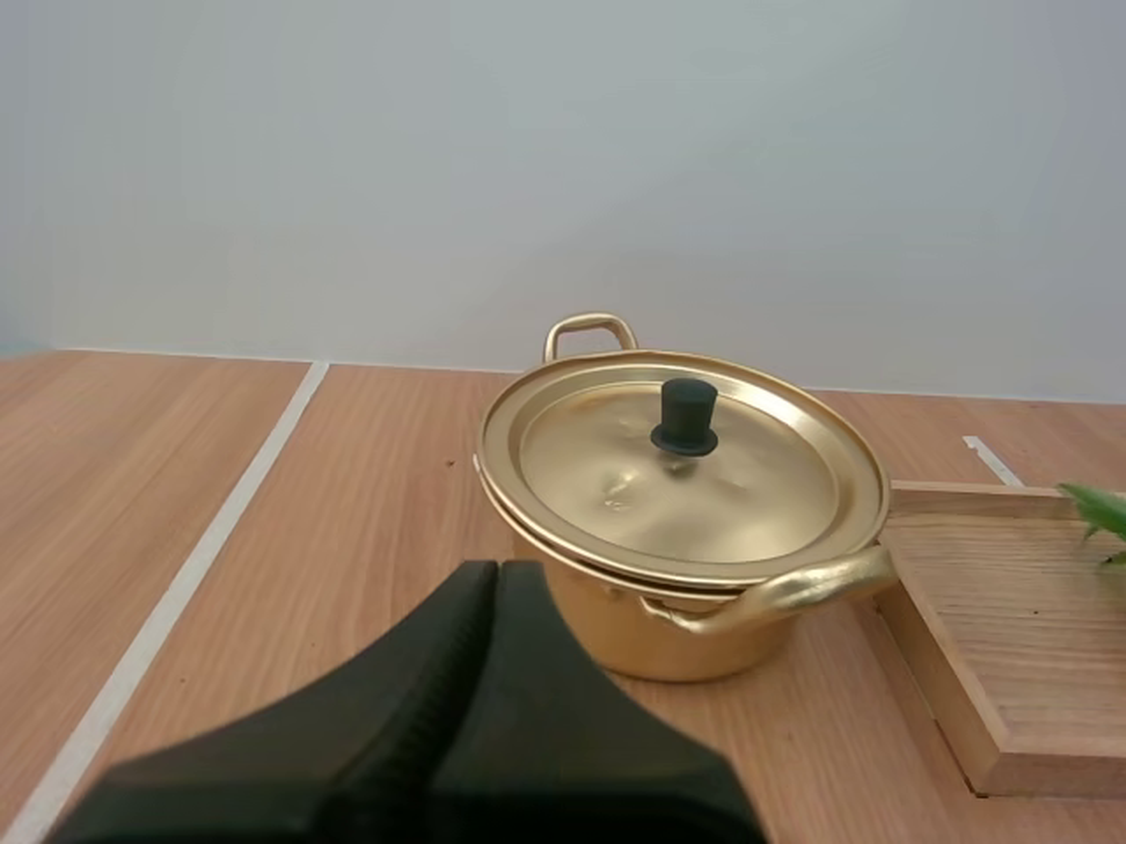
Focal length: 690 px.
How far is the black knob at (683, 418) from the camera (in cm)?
28.1
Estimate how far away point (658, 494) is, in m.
0.26
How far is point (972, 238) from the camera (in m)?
0.45
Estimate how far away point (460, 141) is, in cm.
41.2
